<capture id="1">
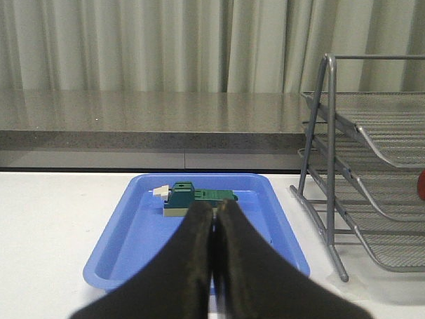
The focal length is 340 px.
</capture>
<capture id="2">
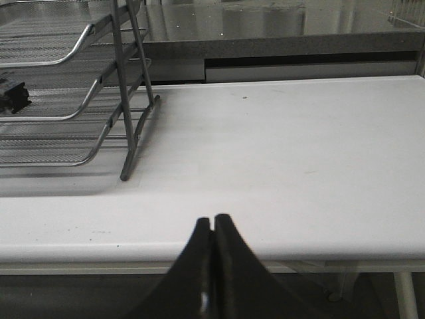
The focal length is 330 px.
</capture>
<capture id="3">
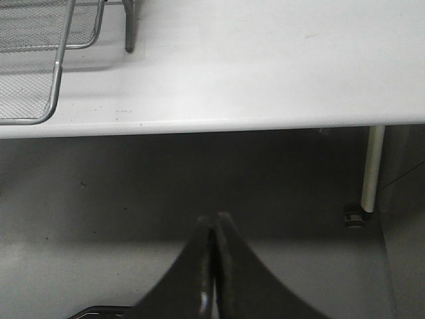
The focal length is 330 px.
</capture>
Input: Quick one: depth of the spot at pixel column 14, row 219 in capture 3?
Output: 118.1 centimeters
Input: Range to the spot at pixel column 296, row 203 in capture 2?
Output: 38.4 centimeters
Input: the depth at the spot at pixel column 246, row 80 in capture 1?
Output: 129.5 centimeters
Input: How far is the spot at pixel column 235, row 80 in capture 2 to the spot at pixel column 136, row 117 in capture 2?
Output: 26.6 centimeters
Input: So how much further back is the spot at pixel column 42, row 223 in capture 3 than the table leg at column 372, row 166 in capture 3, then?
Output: 32.6 centimeters
